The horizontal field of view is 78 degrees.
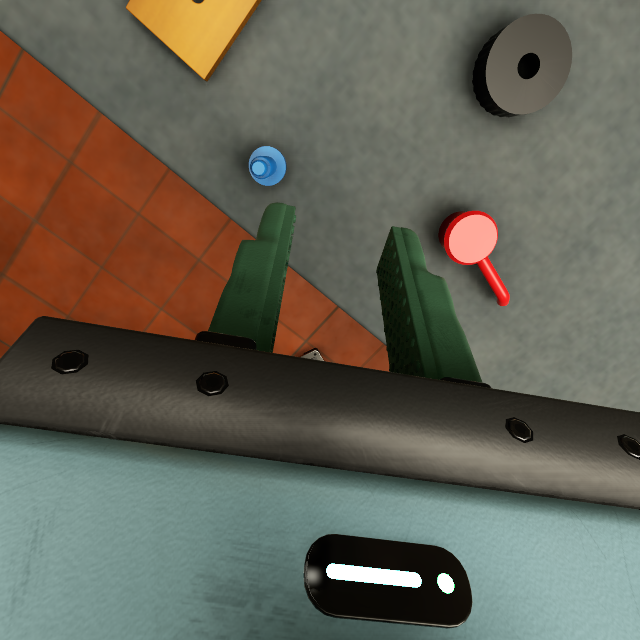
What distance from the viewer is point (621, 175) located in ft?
0.84

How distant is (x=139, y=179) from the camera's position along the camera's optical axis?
1.05 meters

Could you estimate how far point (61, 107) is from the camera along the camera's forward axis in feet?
3.21

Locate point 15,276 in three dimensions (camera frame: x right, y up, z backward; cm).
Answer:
(-87.4, 12.5, -113.5)

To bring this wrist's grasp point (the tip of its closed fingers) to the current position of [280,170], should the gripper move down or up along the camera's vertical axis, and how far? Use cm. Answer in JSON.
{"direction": "up", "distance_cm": 5.9}

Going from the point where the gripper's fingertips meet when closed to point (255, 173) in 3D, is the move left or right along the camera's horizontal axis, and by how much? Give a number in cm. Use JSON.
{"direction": "left", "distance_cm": 3.8}

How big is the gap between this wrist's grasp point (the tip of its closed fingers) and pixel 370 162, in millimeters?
124

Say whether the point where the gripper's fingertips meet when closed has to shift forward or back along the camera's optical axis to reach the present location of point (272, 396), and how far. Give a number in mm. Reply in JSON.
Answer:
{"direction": "back", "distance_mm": 89}

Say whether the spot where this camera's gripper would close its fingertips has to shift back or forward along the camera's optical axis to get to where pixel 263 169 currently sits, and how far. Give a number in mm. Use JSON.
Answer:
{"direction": "forward", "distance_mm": 42}

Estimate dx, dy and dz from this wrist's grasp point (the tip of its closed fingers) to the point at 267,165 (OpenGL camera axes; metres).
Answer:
(-0.033, 0.048, -0.050)

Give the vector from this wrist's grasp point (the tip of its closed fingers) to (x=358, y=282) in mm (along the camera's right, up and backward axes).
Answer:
(20, -4, -129)

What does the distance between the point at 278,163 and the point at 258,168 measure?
0.05 meters

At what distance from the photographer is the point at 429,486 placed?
0.05 meters

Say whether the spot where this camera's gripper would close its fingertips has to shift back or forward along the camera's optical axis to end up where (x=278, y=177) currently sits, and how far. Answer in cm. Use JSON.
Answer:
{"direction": "forward", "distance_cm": 8.9}

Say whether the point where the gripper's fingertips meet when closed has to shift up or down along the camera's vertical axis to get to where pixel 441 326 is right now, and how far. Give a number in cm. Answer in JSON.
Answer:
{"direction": "down", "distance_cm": 3.2}

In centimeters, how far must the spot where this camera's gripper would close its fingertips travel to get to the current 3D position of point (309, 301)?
104.6

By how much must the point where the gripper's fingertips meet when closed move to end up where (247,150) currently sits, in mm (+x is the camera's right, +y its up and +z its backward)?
(-52, 74, -95)

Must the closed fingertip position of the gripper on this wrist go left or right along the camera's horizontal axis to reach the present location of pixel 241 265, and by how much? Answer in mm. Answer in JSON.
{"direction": "left", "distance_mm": 28}
